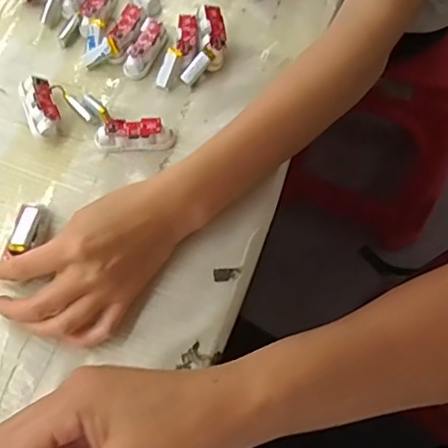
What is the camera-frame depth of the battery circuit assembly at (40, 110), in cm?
44.5
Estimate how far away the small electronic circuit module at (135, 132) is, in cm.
43.6
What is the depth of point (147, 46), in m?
0.470
